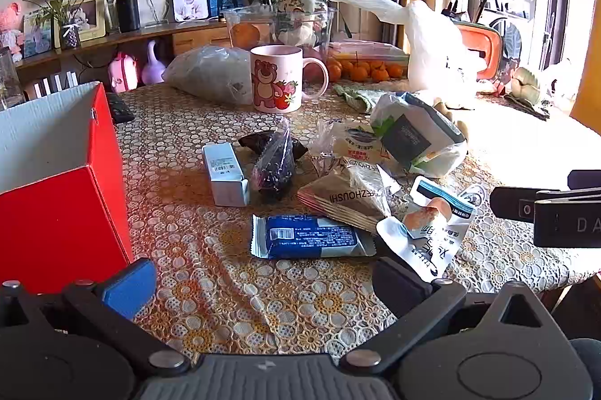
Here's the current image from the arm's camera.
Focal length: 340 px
1. Which way across the photo must the open box located at column 23, row 195 be dragged so that it reaches the mug? Choose right or left.
[A] left
[B] right
B
2. Imagine someone sliding the open box located at column 23, row 195 over to the wrapped bar. Right or left, in the image?
[A] left
[B] right
B
3. Getting the dark bag located at column 276, row 161 to the open box located at column 23, row 195 means moving it which way on screen, right or left?
[A] left
[B] right
A
4. The open box located at column 23, row 195 is the goal; which way does the dark bag located at column 276, row 161 move relative to the camera: farther or closer?
[A] farther
[B] closer
B
5. Looking at the mug, would the small carton located at column 223, row 173 have to come closer to the camera or go farther from it to end up there?
[A] closer
[B] farther
B
6. vertically in the picture, does the small carton located at column 223, row 173 go down or up to reach the mug?
[A] up
[B] down
A
7. Depth from the camera, the mug as reference: is the wrapped bar closer or farther?
[A] closer
[B] farther
A
8. The small carton located at column 223, row 173 stays where it is. Does the open box located at column 23, row 195 need to be moved left or right to reach it?
[A] left
[B] right
B
